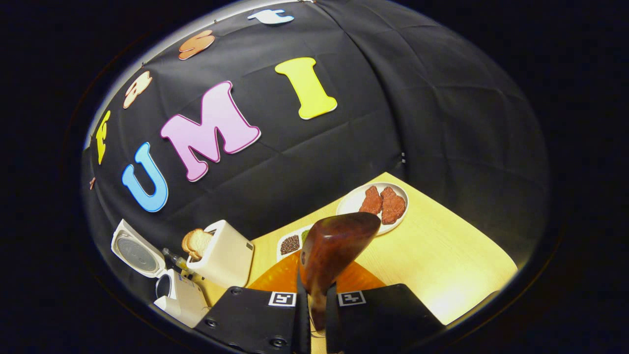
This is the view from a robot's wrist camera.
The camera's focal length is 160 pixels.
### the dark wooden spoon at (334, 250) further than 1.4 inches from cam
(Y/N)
Y.

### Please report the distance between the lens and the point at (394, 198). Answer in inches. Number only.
14.7

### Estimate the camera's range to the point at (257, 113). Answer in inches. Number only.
19.1

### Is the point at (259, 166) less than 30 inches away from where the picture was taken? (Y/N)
Y.

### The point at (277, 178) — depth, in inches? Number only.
22.9

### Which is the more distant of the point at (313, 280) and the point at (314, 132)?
point at (314, 132)

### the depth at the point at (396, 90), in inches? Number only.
20.3

